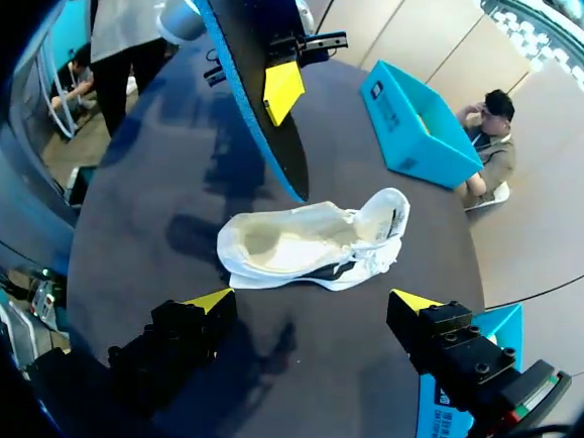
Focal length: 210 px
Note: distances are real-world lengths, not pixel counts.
the spot at (232, 65) / the spot at (429, 270) distance = 48.5 cm.
the spot at (311, 360) depth = 26.2 cm.
depth of the spot at (480, 204) = 100.3 cm.
viewer distance to the spot at (211, 165) = 34.8 cm.
